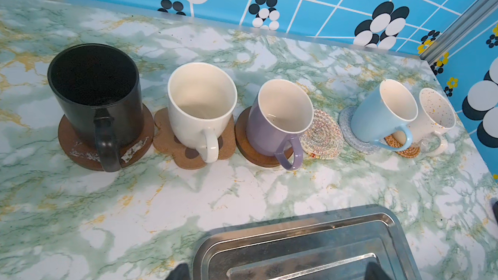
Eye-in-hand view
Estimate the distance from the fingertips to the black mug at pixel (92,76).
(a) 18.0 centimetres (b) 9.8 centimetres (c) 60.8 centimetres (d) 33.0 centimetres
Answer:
(d) 33.0 centimetres
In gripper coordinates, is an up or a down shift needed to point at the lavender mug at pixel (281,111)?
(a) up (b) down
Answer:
(b) down
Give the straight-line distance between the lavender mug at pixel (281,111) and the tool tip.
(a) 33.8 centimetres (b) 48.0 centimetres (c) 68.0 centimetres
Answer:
(a) 33.8 centimetres
